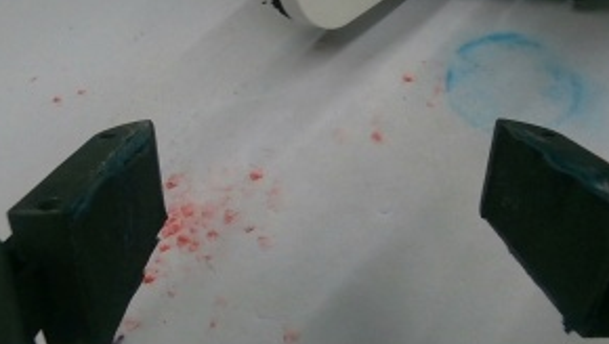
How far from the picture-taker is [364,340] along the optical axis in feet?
0.430

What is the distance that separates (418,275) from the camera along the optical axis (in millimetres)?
138

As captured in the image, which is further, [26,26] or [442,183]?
[26,26]

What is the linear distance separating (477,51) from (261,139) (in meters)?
0.091

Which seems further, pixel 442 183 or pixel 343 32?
pixel 343 32

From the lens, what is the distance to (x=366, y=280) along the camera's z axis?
14.0cm

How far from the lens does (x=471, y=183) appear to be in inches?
5.92

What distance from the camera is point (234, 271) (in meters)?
0.150

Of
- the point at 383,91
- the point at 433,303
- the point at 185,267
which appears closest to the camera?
the point at 433,303

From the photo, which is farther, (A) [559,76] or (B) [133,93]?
(B) [133,93]

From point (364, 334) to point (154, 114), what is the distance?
0.126 metres

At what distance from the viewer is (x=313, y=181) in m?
0.163

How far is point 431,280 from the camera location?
13.7cm

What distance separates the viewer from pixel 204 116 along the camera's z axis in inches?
7.43

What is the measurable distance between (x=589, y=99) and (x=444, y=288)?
86 millimetres

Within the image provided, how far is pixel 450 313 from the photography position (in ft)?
0.429

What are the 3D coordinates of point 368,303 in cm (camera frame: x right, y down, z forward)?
(1.9, 4.0, 13.7)

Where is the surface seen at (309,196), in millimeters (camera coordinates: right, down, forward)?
(2, 8, 160)

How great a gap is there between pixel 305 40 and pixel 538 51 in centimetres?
9.3

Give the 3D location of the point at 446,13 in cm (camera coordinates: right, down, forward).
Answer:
(6.0, -6.7, 19.3)

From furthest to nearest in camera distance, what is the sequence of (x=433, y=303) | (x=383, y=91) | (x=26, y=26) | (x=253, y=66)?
(x=26, y=26)
(x=253, y=66)
(x=383, y=91)
(x=433, y=303)

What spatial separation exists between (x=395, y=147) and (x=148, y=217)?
0.308ft

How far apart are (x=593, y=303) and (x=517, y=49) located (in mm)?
126
